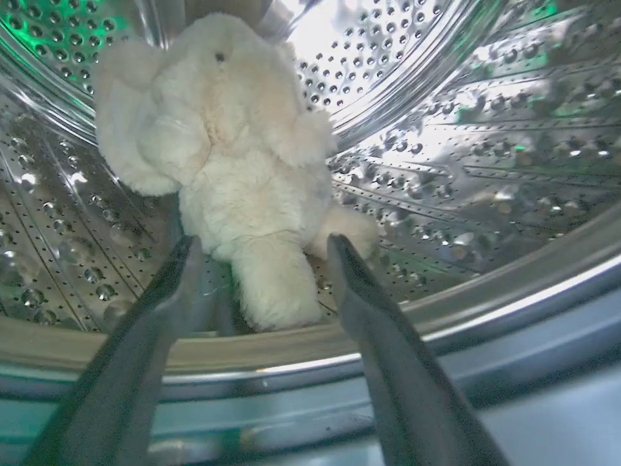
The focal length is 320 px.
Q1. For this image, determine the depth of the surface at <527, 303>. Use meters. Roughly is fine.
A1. Roughly 0.15 meters from the viewpoint.

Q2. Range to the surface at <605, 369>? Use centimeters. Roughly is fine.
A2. 13 centimeters, roughly.

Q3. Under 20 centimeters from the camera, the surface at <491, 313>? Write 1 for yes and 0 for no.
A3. 1

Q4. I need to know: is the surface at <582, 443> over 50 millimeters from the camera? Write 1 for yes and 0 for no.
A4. 1

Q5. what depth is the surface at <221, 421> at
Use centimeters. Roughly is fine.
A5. It's roughly 12 centimeters from the lens.

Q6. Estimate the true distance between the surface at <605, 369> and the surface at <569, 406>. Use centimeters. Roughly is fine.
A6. About 2 centimeters apart.

